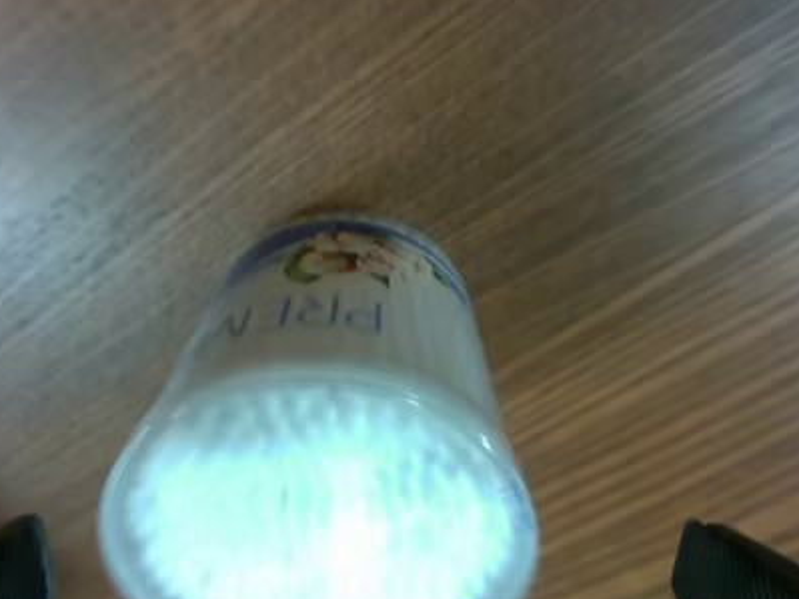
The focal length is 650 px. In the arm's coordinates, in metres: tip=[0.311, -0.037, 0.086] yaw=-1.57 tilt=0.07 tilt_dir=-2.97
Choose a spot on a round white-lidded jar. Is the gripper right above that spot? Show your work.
Round white-lidded jar: at (317, 523)
Going straight down, the gripper lands at: (378, 475)
Error right in the image ~ -0.011 m
Error up in the image ~ -0.011 m
Image right, in the arm's axes = (cos(yaw), sin(yaw)) = (cos(-1.57), sin(-1.57)) = (0.001, -1.000)
Image up, in the arm's axes = (-sin(yaw), cos(yaw)) = (1.000, 0.001)
Move = error right * image right + error up * image up = -0.011 * (0.001, -1.000) + (-0.011) * (1.000, 0.001) = (-0.011, 0.011) m
Goal = tip + move = (0.311, -0.037) + (-0.011, 0.011) = (0.300, -0.026) m
Distance to move = sqrt((-0.011)**2 + 0.011**2) = 0.016 m
Lined up (within 0.02 m)? 0.016 < 0.02, so yes
